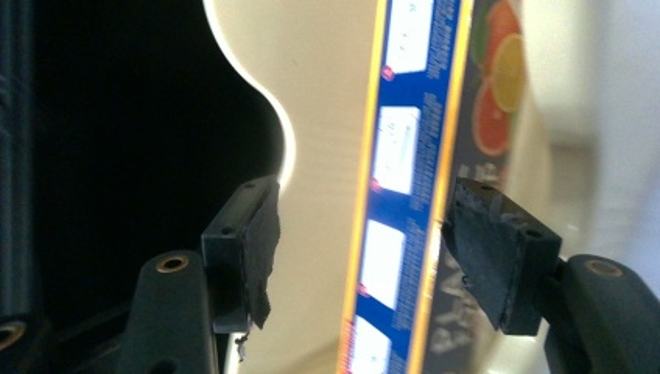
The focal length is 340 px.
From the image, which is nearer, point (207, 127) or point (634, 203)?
point (634, 203)

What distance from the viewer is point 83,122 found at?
597 mm

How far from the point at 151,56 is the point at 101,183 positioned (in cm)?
25.3

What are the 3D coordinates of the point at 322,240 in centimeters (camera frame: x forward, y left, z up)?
(27.0, 0.4, -4.2)

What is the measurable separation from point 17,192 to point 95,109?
0.191 meters

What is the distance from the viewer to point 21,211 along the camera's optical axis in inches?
23.07

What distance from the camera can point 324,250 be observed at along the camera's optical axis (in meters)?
0.272

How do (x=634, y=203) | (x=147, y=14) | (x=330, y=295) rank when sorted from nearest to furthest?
1. (x=634, y=203)
2. (x=330, y=295)
3. (x=147, y=14)

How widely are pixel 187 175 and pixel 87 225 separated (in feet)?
0.746

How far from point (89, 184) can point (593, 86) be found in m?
0.736

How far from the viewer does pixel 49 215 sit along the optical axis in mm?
605

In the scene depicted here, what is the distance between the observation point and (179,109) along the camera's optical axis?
1.902 ft

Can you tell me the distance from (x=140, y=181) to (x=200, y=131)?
0.159 meters

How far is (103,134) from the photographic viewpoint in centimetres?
60.8

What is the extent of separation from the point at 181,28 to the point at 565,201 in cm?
58.3

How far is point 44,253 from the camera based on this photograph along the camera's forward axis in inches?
24.16

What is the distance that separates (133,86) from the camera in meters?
0.584

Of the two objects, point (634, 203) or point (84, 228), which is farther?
point (84, 228)

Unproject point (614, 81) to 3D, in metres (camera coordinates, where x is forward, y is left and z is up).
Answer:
(0.196, -0.167, 0.062)

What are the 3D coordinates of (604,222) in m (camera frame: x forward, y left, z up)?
(0.198, -0.164, -0.020)

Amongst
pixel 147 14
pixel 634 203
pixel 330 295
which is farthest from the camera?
pixel 147 14

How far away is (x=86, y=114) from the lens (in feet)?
1.956

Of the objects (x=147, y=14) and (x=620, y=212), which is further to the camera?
(x=147, y=14)
